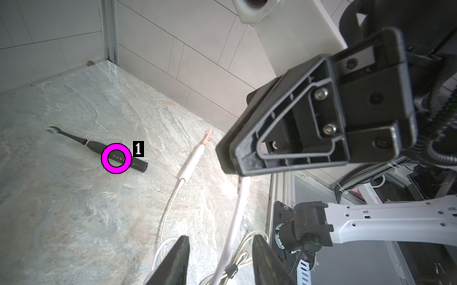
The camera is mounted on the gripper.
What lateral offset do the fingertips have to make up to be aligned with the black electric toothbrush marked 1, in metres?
Left by 0.239 meters.

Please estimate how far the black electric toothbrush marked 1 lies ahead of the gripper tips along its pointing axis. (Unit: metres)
Roughly 0.252 meters.

